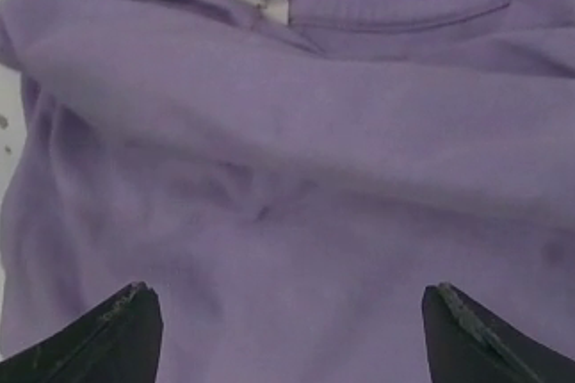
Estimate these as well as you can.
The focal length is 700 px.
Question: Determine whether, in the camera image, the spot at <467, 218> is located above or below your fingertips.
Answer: above

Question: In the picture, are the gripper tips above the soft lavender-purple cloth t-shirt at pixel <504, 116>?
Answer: no

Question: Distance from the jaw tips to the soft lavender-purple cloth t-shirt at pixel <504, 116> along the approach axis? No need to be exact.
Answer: 6 cm

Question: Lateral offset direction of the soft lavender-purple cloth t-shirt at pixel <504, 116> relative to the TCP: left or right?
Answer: right

